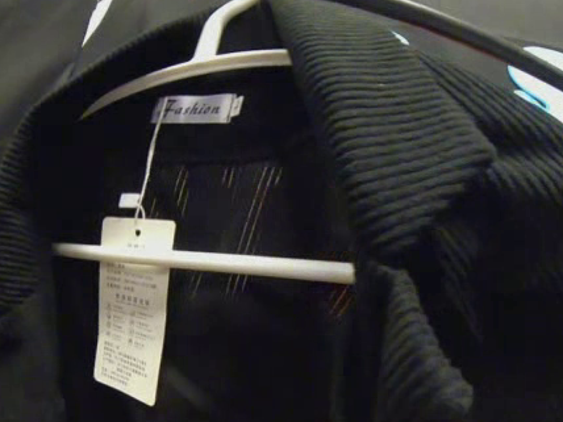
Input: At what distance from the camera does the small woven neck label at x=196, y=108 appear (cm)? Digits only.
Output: 20.4
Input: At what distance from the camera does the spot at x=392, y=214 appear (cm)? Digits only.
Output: 9.5
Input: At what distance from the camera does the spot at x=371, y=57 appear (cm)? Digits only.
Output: 12.9
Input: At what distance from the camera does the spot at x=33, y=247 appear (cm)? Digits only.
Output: 19.2
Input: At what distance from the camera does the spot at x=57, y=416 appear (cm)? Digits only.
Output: 17.2
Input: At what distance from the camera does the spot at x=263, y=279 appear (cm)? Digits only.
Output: 17.3
